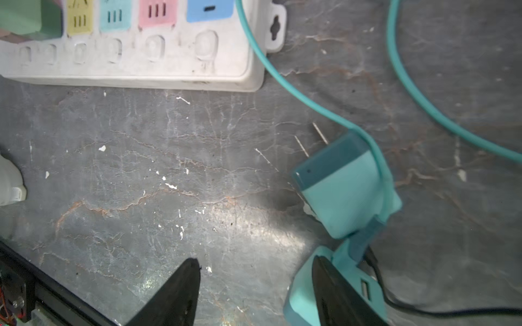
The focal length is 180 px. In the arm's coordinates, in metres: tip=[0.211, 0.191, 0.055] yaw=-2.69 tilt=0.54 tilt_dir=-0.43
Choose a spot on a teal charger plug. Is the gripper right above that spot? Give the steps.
Teal charger plug: pixel (344, 183)
Spot straight below the gripper: (275, 229)
Offset right in the image ≈ 0.043 m
Offset up in the image ≈ 0.039 m
Image right, in the arm's axes = (cos(yaw), sin(yaw)) = (cos(-2.69), sin(-2.69)) = (-0.900, -0.436)
Image up, in the arm's axes = (-sin(yaw), cos(yaw)) = (0.436, -0.900)
Move = offset right · image right + offset up · image up = 0.043 · (-0.900, -0.436) + 0.039 · (0.436, -0.900) = (-0.022, -0.054) m
New position = tip + move = (0.211, 0.191) + (-0.022, -0.054) = (0.189, 0.137) m
Length of the move = √((-0.022)² + (-0.054)²) = 0.058 m
Lined up (within 0.02 m)? 0.058 ≥ 0.02, so no
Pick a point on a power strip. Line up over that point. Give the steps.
Power strip: pixel (135, 64)
Spot straight below the gripper: (275, 229)
Offset right in the image ≈ -0.098 m
Offset up in the image ≈ 0.114 m
Image right, in the arm's axes = (cos(yaw), sin(yaw)) = (cos(-2.69), sin(-2.69)) = (-0.900, -0.436)
Image up, in the arm's axes = (-sin(yaw), cos(yaw)) = (0.436, -0.900)
Move = offset right · image right + offset up · image up = -0.098 · (-0.900, -0.436) + 0.114 · (0.436, -0.900) = (0.138, -0.060) m
New position = tip + move = (0.211, 0.191) + (0.138, -0.060) = (0.349, 0.131) m
Length of the move = √(0.138² + (-0.060)²) = 0.150 m
Lined up before moving (within 0.02 m)? 0.150 ≥ 0.02, so no
